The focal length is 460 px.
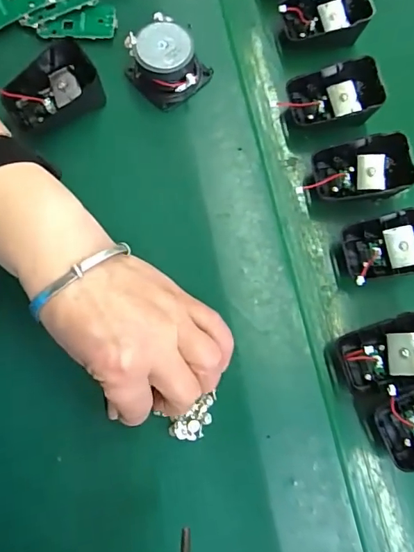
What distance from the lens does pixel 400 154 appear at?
321 mm

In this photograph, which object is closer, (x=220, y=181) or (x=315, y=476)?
(x=315, y=476)

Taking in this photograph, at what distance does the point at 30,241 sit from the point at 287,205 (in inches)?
7.30

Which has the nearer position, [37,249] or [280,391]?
[37,249]

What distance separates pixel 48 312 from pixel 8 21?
0.839ft

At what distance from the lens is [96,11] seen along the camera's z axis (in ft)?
1.22

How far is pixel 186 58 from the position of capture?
1.070 ft

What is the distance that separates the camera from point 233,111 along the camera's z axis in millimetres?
355

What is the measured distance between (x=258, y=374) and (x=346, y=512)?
100mm

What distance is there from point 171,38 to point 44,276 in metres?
0.20

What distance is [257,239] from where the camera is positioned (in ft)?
1.08

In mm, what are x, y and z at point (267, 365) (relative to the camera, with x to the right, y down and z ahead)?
(41, 60, 311)

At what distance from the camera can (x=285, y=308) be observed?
32.0 cm

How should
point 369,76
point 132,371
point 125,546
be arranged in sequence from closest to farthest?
point 132,371 < point 125,546 < point 369,76

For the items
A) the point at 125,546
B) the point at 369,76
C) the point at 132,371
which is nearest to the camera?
the point at 132,371

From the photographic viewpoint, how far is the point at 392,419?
301 millimetres

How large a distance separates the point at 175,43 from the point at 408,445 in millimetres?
316

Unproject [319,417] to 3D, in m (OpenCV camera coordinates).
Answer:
(0.074, 0.093, 0.305)

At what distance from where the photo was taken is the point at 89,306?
24.5cm

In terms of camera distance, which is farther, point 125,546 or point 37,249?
point 125,546

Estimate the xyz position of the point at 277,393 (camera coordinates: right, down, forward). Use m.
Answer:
(0.047, 0.077, 0.307)

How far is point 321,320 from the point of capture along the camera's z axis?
0.33 metres

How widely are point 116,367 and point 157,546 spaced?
12.9cm
